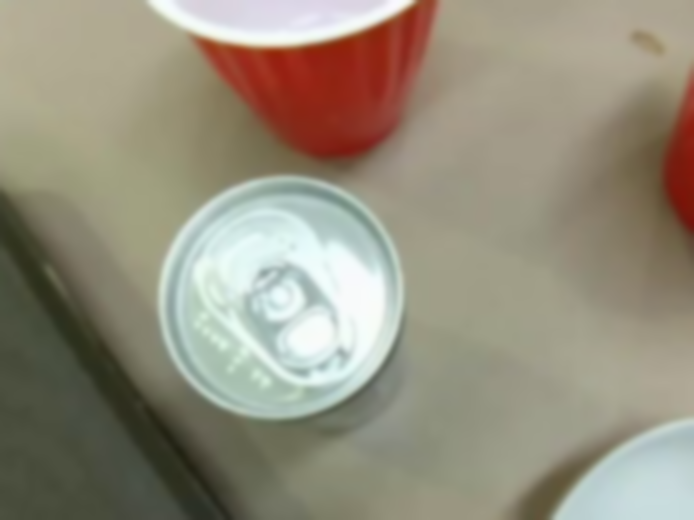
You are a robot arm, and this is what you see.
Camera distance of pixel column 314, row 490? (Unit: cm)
23.7 centimeters
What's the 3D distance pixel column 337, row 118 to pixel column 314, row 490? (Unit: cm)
13.1 centimeters
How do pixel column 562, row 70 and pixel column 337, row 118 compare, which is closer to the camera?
pixel column 337, row 118
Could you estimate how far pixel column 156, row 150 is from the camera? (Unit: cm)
27.0 centimeters
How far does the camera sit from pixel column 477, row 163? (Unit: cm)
27.7 centimeters
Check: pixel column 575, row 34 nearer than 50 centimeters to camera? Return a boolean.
true
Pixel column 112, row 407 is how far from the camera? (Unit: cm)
23.3 centimeters
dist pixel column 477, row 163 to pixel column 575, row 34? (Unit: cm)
8.9 centimeters
